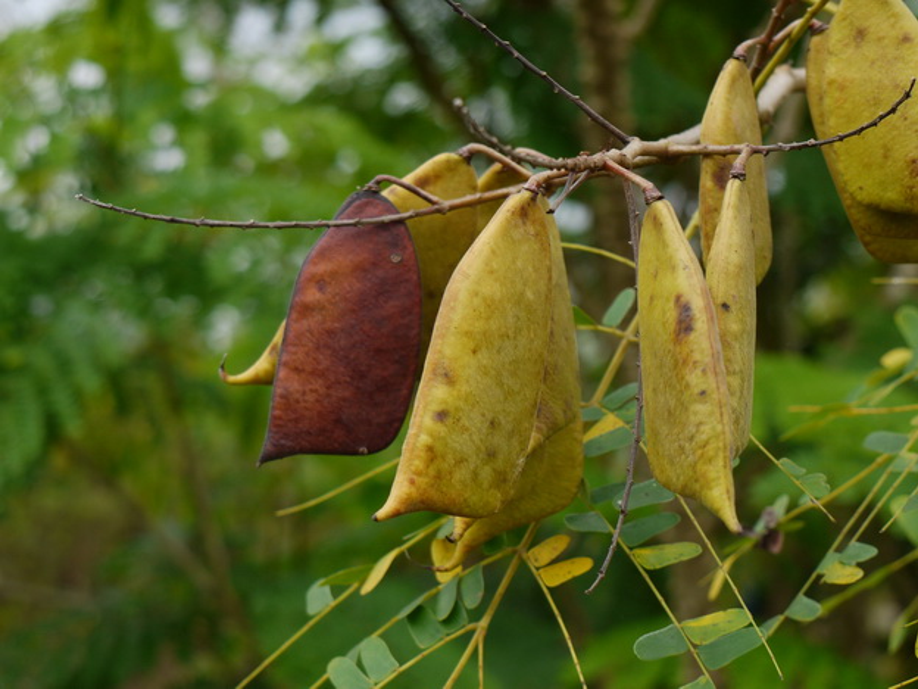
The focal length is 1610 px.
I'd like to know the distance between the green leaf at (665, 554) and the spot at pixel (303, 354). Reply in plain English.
Measured point to point, the green leaf at (665, 554) and the spot at pixel (303, 354) are 133 mm apart.
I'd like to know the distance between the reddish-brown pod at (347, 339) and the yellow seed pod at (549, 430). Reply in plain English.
Measured point to point, the reddish-brown pod at (347, 339) and the yellow seed pod at (549, 430) are 67 mm apart.
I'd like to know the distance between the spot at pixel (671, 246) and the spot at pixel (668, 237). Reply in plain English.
Measured point to point, the spot at pixel (671, 246) and the spot at pixel (668, 237) are 3 mm apart.
